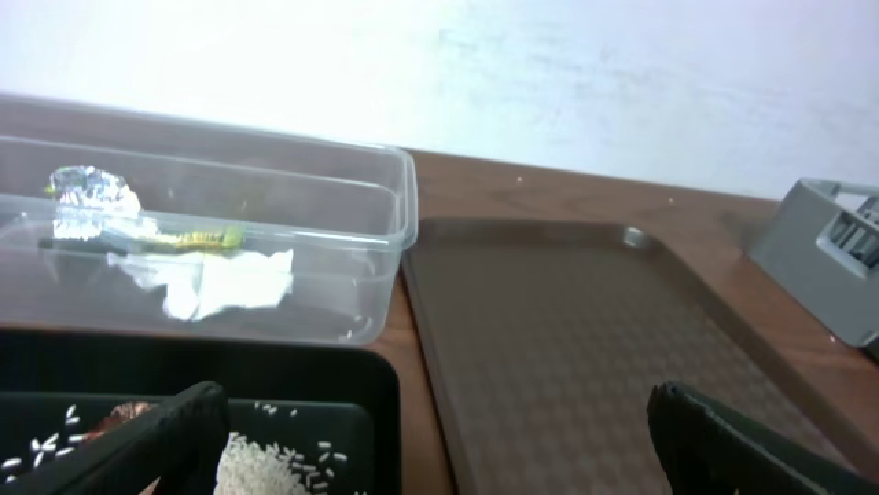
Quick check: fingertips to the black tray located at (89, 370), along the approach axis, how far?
4.5 inches.
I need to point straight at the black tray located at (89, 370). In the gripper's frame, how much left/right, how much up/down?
Left by 7.5 inches / down by 3.7 inches.
